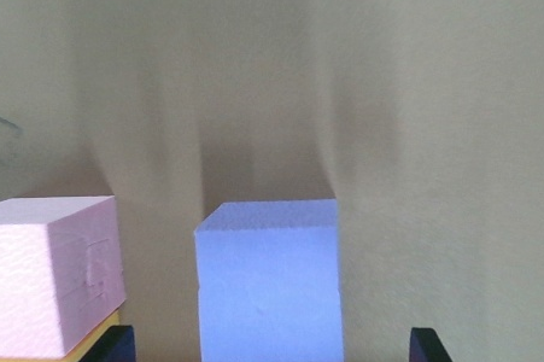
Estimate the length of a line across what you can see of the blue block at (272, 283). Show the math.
Real size: about 5.4 cm
Opposite edges: (200, 287), (338, 281)
Size in the image = sqrt((338 - 200)^2 + (287 - 281)^2) = 138 px
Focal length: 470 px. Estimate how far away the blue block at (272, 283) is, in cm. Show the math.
Distance from the camera = focal length * real size / size in the image = 470 * 5.4 / 138 = 18.4 cm
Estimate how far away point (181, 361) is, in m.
0.262
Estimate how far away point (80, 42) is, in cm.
24.0
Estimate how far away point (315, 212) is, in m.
0.211
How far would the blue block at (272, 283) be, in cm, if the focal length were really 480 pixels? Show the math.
Distance from the camera = focal length * real size / size in the image = 480 * 5.4 / 138 = 18.8 cm
